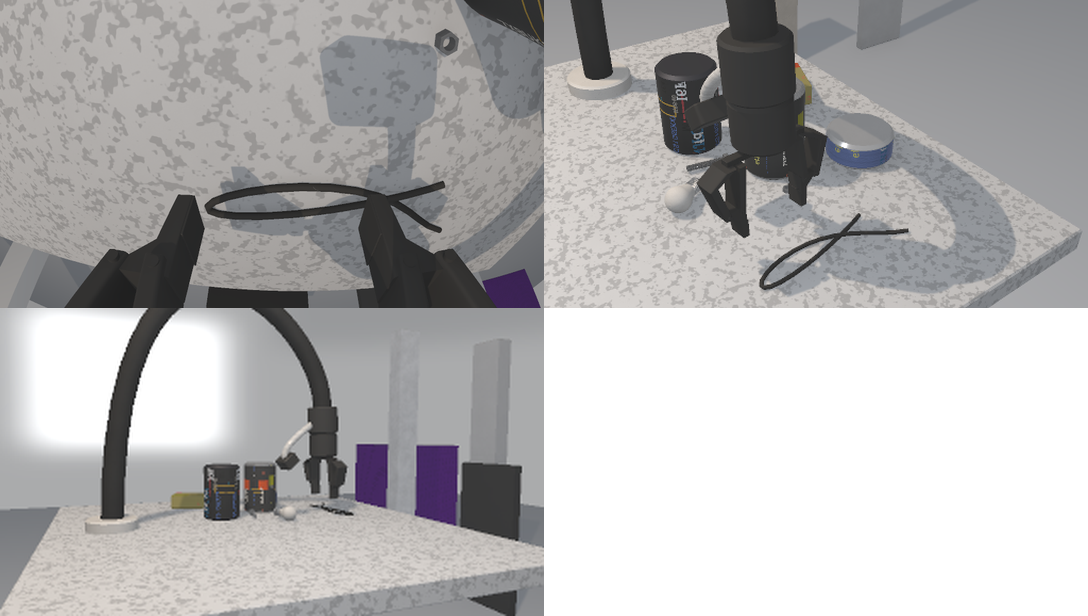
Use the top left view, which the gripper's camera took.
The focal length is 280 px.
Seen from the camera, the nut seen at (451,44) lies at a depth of 96 mm.
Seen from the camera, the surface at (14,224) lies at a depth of 206 mm.
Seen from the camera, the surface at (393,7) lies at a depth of 91 mm.
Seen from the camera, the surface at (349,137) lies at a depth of 131 mm.
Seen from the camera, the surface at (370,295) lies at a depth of 1232 mm.
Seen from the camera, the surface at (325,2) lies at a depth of 92 mm.
